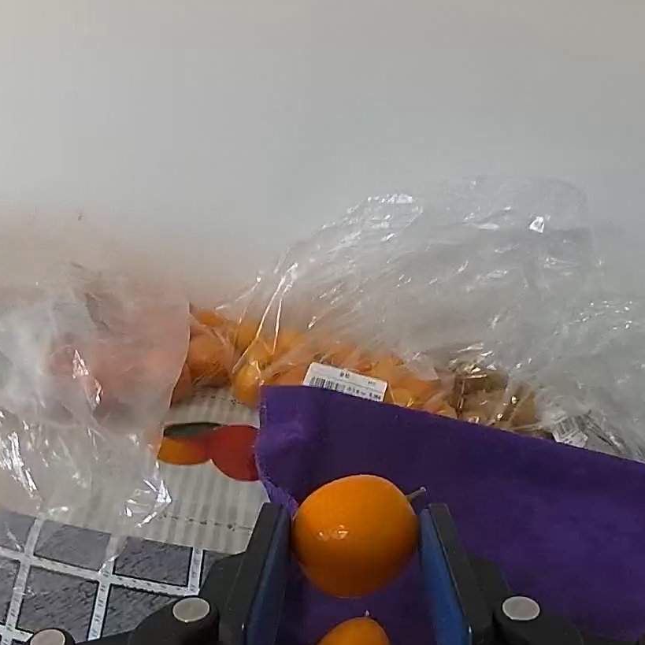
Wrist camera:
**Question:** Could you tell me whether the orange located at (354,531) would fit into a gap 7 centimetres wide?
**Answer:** yep

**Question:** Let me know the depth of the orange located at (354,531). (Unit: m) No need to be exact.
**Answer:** 0.10 metres

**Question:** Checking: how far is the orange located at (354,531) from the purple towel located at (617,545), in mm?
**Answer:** 266 millimetres

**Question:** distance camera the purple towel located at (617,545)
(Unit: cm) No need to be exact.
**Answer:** 29 centimetres

